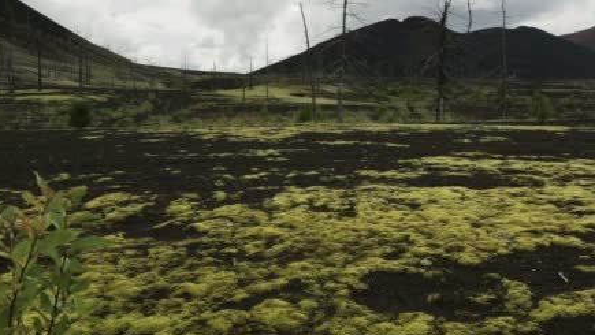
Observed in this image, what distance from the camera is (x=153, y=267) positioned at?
5.82 m

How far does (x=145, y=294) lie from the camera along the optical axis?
504cm

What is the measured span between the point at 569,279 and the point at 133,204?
705 cm

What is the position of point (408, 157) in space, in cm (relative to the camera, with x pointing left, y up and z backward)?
(-329, 29, -1449)

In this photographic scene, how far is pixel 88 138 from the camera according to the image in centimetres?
2062

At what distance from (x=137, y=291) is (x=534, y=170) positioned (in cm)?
1010

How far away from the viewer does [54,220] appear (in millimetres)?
2387

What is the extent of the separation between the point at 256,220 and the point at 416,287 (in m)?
3.26

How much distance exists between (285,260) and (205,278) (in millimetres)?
1012

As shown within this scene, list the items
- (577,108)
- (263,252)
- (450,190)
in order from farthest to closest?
1. (577,108)
2. (450,190)
3. (263,252)

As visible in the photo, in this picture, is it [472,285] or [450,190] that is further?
[450,190]

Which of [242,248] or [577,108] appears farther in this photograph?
[577,108]

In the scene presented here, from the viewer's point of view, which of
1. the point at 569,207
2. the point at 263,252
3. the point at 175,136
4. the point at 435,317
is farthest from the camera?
the point at 175,136

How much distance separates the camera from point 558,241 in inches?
254

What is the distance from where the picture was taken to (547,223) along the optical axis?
721cm

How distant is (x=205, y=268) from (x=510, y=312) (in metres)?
3.26

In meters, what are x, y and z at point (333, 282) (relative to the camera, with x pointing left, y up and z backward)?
(-0.38, -1.22, -5.24)

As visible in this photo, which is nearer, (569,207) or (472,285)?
(472,285)

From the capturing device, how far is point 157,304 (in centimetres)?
481

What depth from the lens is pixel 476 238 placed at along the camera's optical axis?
6582 millimetres

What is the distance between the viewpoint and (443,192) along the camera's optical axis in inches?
373

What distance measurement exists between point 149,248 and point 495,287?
4.29m

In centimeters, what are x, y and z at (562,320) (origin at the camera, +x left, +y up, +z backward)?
(-234, -135, -431)
